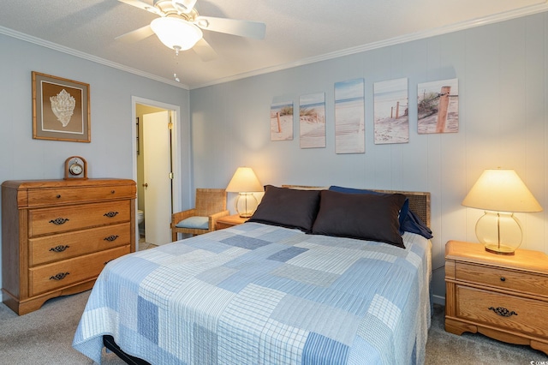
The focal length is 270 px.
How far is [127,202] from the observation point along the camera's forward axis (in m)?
3.02

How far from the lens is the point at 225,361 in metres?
1.05

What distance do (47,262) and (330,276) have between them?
256cm

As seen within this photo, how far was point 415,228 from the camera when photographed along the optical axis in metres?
2.33

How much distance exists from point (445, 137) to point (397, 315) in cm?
197

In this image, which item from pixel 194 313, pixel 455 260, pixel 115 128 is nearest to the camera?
pixel 194 313

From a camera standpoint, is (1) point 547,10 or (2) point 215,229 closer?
(1) point 547,10

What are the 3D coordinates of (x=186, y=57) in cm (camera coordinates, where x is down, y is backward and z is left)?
(-143, -309, 101)

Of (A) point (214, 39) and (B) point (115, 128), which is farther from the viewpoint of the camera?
(B) point (115, 128)

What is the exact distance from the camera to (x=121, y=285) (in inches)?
57.6

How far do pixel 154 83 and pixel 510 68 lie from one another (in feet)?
13.1

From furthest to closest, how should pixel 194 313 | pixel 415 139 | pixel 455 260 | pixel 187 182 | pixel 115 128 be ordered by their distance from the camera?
pixel 187 182 > pixel 115 128 > pixel 415 139 > pixel 455 260 > pixel 194 313

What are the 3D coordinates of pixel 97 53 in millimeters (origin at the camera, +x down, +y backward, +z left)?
(-1441, -3004, 1977)

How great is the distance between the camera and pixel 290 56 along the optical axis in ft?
10.0

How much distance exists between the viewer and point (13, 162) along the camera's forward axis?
2562 mm

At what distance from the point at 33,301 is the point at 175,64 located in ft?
9.25

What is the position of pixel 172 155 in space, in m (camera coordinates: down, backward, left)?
(-0.42, -4.17, 1.57)

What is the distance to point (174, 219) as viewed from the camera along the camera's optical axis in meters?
3.63

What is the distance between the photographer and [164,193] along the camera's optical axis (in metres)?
4.27

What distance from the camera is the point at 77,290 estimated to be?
2.66m

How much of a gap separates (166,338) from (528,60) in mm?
3199

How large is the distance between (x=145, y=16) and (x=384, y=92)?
7.53ft

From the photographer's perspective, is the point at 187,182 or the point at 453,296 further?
the point at 187,182
